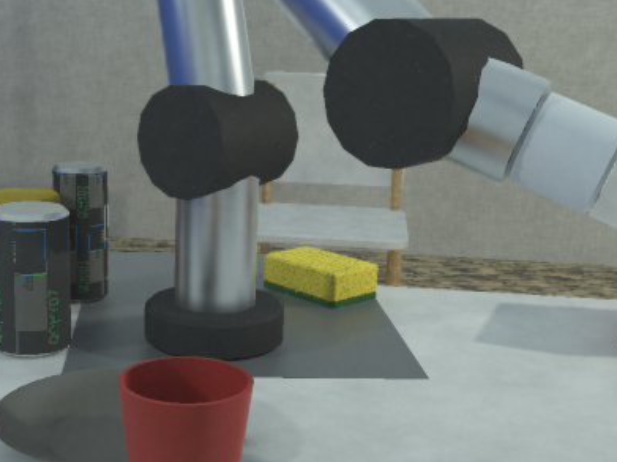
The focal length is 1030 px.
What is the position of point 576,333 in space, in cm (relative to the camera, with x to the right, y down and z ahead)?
(24.6, 9.5, 98.1)

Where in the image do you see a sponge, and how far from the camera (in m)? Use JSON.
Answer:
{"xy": [321, 276], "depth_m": 1.022}

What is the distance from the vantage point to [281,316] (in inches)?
35.00

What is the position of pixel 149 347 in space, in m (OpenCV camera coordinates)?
(-0.137, 0.101, 0.880)

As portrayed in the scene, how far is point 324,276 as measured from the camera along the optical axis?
1019 millimetres

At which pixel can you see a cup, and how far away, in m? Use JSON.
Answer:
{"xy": [185, 447], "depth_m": 0.536}

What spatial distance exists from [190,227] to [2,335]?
179 mm

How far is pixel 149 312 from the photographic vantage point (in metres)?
0.874

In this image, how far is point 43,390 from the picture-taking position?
728 millimetres

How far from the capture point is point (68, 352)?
85.7 cm

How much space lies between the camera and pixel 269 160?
861 mm

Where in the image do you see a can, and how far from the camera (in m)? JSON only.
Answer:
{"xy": [30, 279], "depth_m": 0.818}

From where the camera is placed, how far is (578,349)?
3.074 feet

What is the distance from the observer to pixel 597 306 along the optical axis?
3.515 feet
